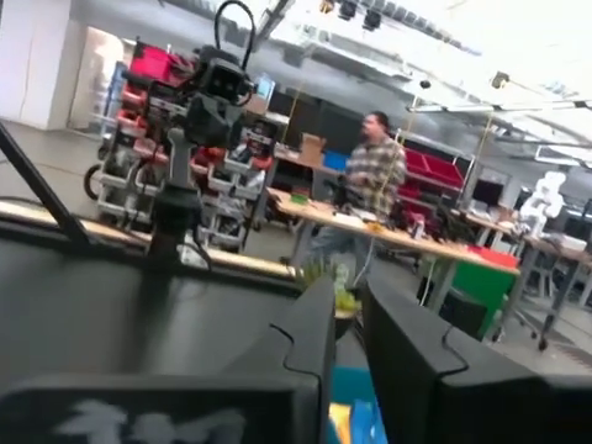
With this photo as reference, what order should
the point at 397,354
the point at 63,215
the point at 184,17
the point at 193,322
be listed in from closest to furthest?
1. the point at 397,354
2. the point at 193,322
3. the point at 63,215
4. the point at 184,17

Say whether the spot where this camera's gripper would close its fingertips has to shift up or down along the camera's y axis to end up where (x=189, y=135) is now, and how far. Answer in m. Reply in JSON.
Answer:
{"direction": "up", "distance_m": 0.133}

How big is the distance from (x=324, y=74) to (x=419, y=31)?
3.907 ft

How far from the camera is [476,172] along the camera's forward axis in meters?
4.976

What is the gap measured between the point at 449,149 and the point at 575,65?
1.551 m

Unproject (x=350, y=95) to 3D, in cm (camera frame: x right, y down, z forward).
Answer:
(68.6, -157.0, 495.5)

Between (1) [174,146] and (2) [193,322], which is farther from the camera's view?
(1) [174,146]

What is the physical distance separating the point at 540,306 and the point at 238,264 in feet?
12.104

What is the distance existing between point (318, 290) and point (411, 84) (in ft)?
17.440

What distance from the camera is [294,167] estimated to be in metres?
4.412

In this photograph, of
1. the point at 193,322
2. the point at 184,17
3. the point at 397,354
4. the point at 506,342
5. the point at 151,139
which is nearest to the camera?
the point at 397,354

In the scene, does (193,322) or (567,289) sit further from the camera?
(567,289)

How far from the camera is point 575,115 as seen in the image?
15.690 feet

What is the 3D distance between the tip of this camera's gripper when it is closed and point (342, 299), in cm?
53.0

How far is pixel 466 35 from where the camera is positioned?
4189mm

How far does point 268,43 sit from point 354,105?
4.201ft

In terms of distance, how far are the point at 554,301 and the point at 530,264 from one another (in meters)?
0.612

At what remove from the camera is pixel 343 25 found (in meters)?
4.342

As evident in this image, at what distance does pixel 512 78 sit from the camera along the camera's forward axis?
459.3 cm

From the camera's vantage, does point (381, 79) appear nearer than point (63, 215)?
No

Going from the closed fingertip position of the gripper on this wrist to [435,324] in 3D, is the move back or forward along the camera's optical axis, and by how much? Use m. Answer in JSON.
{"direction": "back", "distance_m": 0.035}

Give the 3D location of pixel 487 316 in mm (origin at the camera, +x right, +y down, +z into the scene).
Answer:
(1452, 713, 2965)

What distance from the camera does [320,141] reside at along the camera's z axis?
4.469m

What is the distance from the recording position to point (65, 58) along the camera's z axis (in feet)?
15.647

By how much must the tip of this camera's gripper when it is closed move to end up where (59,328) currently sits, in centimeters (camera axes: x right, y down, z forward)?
(-28.9, 10.5, 36.2)

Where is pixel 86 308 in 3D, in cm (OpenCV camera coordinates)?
(-27.3, 11.4, 52.7)

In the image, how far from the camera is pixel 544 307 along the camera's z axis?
353.5 centimetres
